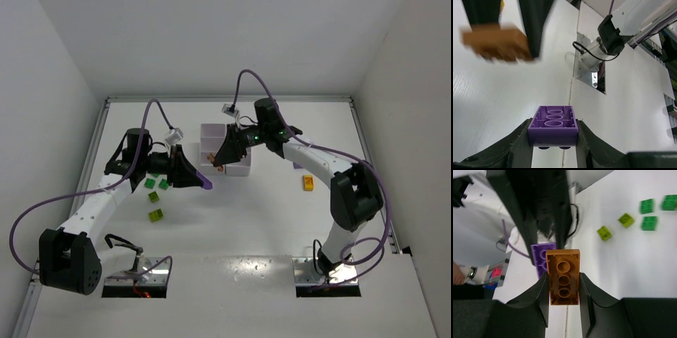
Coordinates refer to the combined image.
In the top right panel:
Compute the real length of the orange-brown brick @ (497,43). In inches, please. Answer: around 1.4 inches
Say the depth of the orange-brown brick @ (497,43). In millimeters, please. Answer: Somewhere near 102 millimeters.
